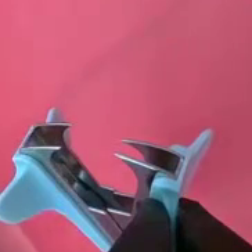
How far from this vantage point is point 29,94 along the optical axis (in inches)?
6.70

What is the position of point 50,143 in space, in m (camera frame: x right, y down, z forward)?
(-0.022, 0.005, 0.129)

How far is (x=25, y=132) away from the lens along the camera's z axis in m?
0.18

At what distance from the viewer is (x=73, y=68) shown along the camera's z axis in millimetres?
160

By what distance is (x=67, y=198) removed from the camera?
0.12 meters

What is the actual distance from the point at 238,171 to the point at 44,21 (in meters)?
0.08

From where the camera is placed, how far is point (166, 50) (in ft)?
0.48

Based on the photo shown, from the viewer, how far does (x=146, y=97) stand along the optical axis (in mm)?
153

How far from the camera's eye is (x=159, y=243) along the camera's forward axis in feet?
0.26

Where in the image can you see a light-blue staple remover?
(76, 166)

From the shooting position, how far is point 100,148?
16.7cm

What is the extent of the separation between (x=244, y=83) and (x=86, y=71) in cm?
5.4

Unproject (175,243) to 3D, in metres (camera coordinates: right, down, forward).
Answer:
(0.010, 0.023, 0.087)
